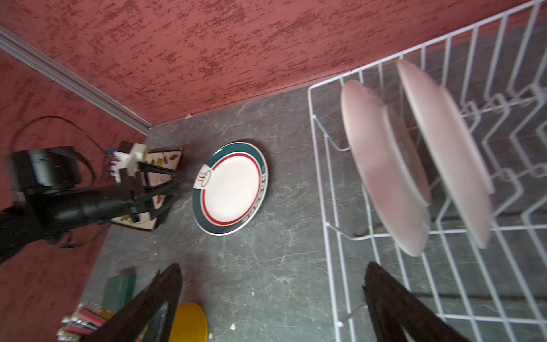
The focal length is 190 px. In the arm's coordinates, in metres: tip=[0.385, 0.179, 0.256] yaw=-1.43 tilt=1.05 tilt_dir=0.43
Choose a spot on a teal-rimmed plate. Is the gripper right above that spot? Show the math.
Teal-rimmed plate: pixel (230, 184)
Where the gripper would land: (342, 279)
Gap right in the picture ≈ -0.212 m
Gap up in the picture ≈ 0.184 m
Picture right, in the arm's axes = (cos(yaw), sin(yaw)) = (cos(-1.43), sin(-1.43)) = (0.140, -0.990)
Picture up, in the arm's axes = (-sin(yaw), cos(yaw)) = (0.990, 0.140)
Move = gap right × picture right + gap up × picture up = -0.212 × (0.140, -0.990) + 0.184 × (0.990, 0.140) = (0.152, 0.236) m
Goal = tip + move = (0.385, 0.179) + (0.152, 0.236) = (0.537, 0.415) m
Length of the move = √(0.152² + 0.236²) = 0.281 m
Lined up (within 0.02 m)? 0.281 ≥ 0.02, so no
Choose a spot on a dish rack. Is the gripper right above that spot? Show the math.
Dish rack: pixel (483, 289)
Where the gripper would land: (342, 279)
Gap right in the picture ≈ 0.152 m
Gap up in the picture ≈ -0.011 m
Picture right, in the arm's axes = (cos(yaw), sin(yaw)) = (cos(-1.43), sin(-1.43)) = (0.140, -0.990)
Picture up, in the arm's axes = (-sin(yaw), cos(yaw)) = (0.990, 0.140)
Move = gap right × picture right + gap up × picture up = 0.152 × (0.140, -0.990) + (-0.011) × (0.990, 0.140) = (0.010, -0.152) m
Goal = tip + move = (0.385, 0.179) + (0.010, -0.152) = (0.395, 0.027) m
Length of the move = √(0.010² + (-0.152)²) = 0.152 m
Lined up (within 0.02 m)? 0.152 ≥ 0.02, so no
